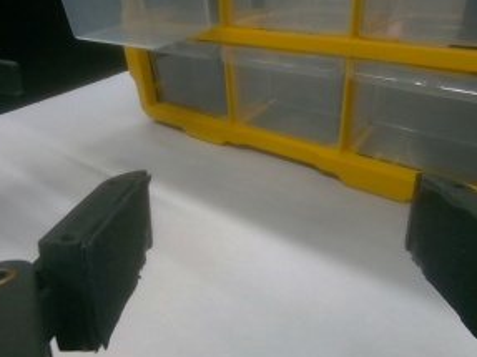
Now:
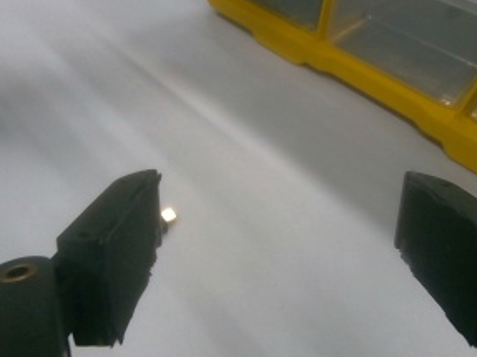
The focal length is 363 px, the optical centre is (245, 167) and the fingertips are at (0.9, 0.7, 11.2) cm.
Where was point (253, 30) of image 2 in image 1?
[183, 127]
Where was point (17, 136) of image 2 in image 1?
out of view
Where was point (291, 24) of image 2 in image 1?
[211, 116]
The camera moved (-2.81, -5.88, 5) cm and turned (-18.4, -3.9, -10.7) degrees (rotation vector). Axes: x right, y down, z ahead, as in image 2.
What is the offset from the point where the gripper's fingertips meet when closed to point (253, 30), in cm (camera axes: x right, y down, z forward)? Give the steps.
Match in image 1: (183, 127)
Lens distortion: small
Corrected for the turn = (183, 127) rotated by (18.4, 3.9, 10.7) degrees = (224, -8)
Disparity in y = -8 − 30 = -38 px
Pixels from centre = -8 − 167 = -175 px
Depth = (focal length × move down − pixels from centre × move ahead) ÷ disparity = (363 × (-5.88) − (-175) × 5) ÷ (-38) = (-2134.44 − (-875)) ÷ (-38) = -1259.44 ÷ (-38) = 33.1 cm
Right of the camera = (x − centre x) × depth ÷ focal length = (253 − 245) × 33.1 ÷ 363 = 0.7 cm
Down from the camera = (y − centre y) × depth ÷ focal length = (30 − 167) × 33.1 ÷ 363 = -12.5 cm
Offset = (right, down, depth) − fingertips = (0.7, -12.5, 33.1) − (0.9, 0.7, 11.2) = (-0.2, -13.2, 21.9) cm
If I closed now, would that point be between the fingertips? no
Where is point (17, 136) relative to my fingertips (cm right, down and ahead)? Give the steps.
Match in image 1: out of view, so can't triangulate
Depth ≈ 25.0 cm
Right of the camera ≈ -15.9 cm
Down from the camera ≈ -2.1 cm
Offset = (right, down, depth) − fingertips = (-15.9, -2.1, 25.0) − (0.9, 0.7, 11.2) = (-16.8, -2.8, 13.8) cm
If I closed now, would that point be between the fingertips? no
